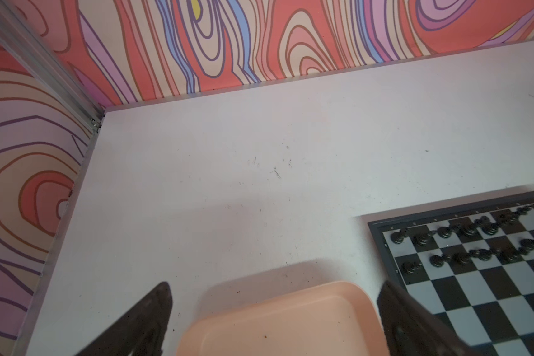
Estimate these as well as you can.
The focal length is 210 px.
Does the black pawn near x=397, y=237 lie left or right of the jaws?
Right, judging by the image.
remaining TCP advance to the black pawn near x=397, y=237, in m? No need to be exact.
0.12 metres or so.
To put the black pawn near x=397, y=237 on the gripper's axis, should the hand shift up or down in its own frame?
It's down.
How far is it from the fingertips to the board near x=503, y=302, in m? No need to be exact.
0.27 metres from the fingertips.
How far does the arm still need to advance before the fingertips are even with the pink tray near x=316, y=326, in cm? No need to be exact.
7 centimetres forward.
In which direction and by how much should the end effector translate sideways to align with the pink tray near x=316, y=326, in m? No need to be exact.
About 0.05 metres right.
